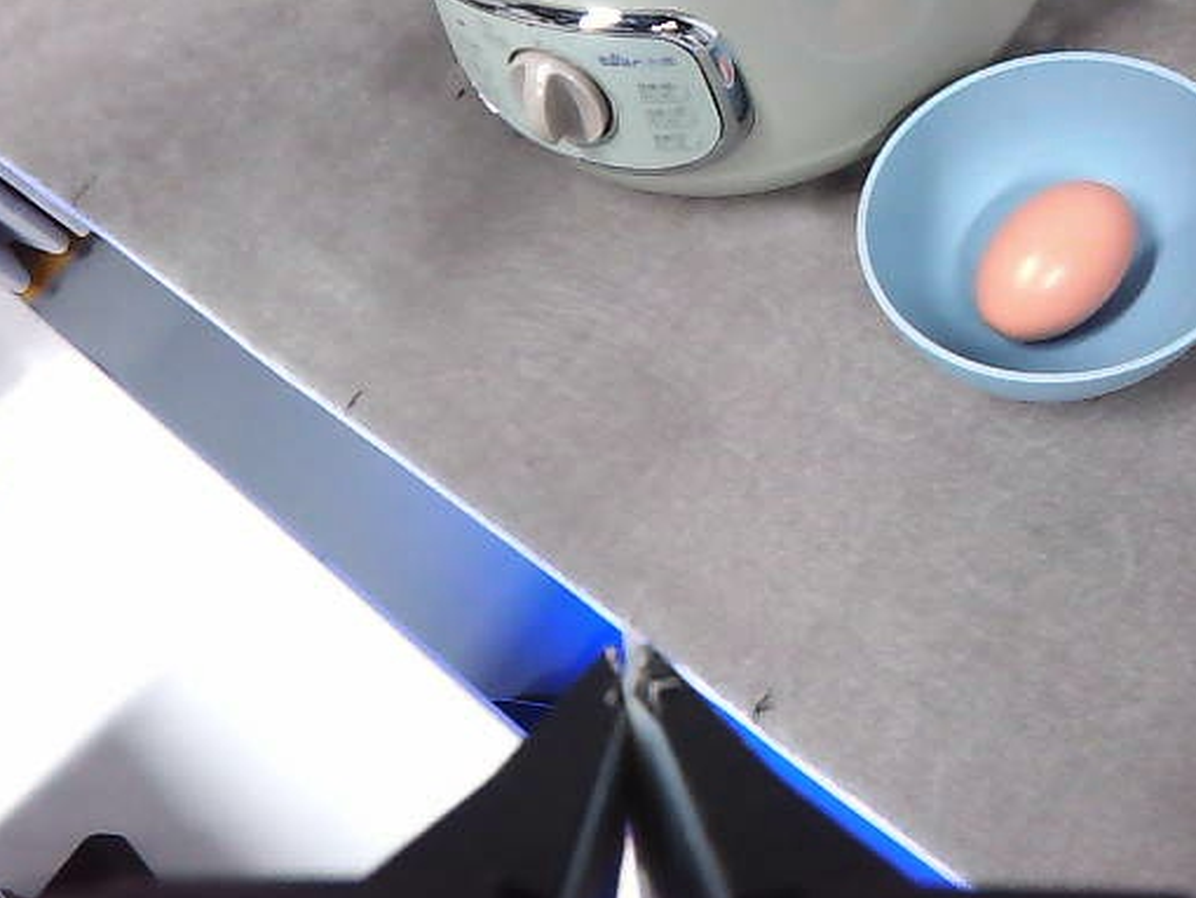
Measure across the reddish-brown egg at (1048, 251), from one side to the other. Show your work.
Physical size ≈ 4.3 cm
Edge pixels: (1010, 213), (1103, 306)
Size in the image = √((1103 - 1010)² + (306 - 213)²) = 132 px
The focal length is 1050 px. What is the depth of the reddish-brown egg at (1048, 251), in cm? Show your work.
Depth = focal length × physical size / size in the image = 1050 × 4.3 / 132 = 34.2 cm
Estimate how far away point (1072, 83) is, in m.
0.351
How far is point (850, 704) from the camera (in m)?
0.352
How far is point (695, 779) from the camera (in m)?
0.095
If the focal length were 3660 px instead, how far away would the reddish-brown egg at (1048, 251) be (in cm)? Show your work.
Depth = focal length × physical size / size in the image = 3660 × 4.3 / 132 = 119.2 cm
